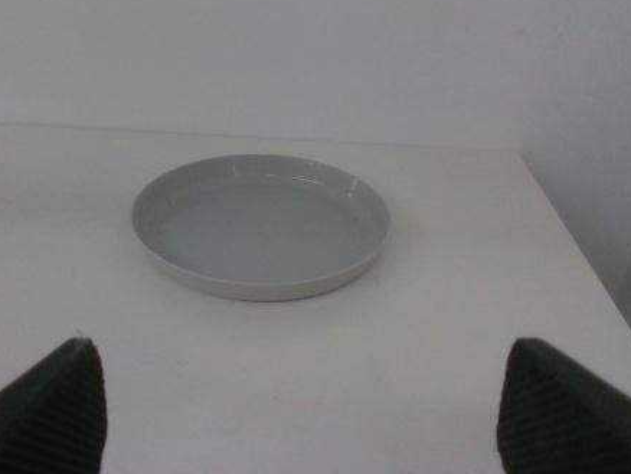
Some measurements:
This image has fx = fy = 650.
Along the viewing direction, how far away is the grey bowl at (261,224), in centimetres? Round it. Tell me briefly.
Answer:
Close to 48 cm.
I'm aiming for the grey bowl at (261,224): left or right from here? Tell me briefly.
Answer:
Going by the photo, left.
